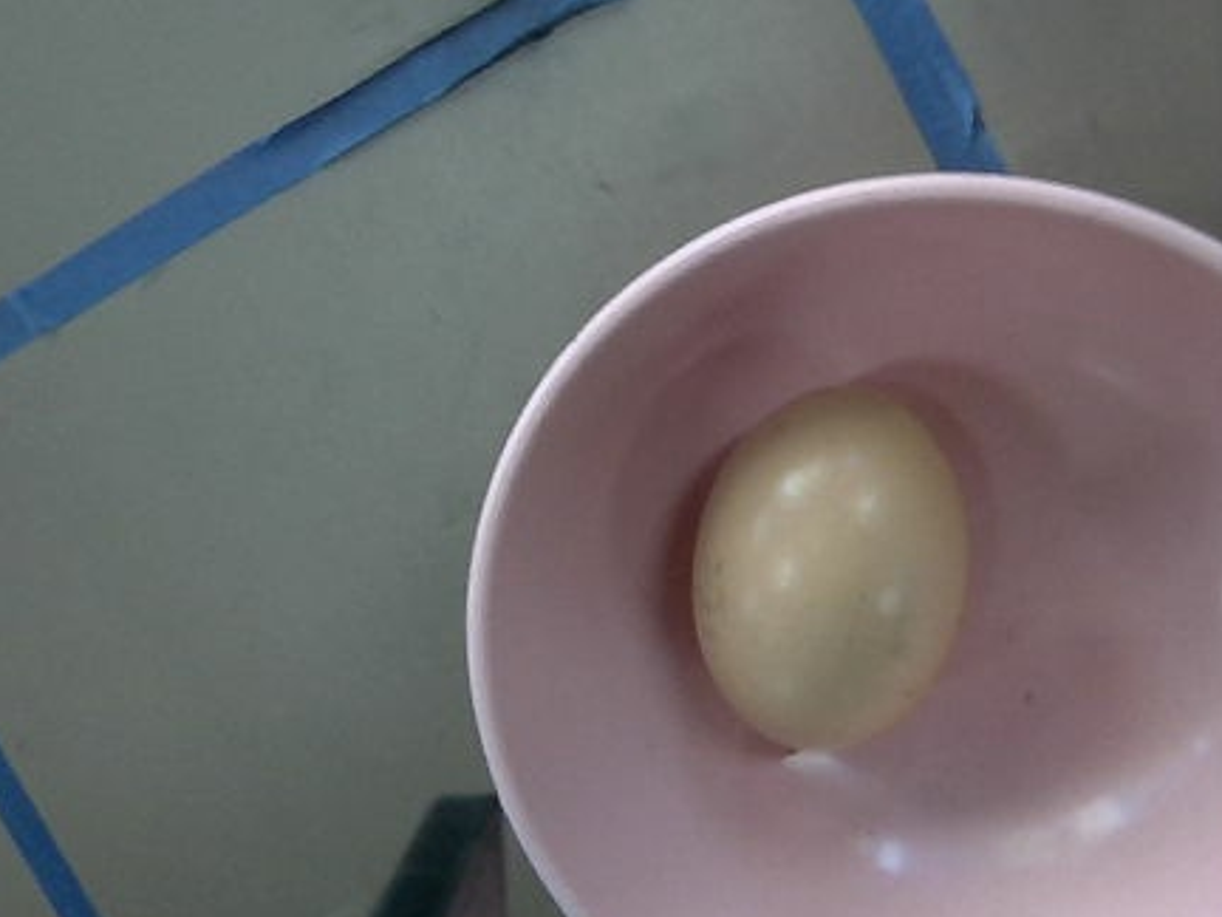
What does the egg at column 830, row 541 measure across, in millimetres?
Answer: Best guess: 43 millimetres.
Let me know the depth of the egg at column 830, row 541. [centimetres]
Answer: It's 19.6 centimetres away.
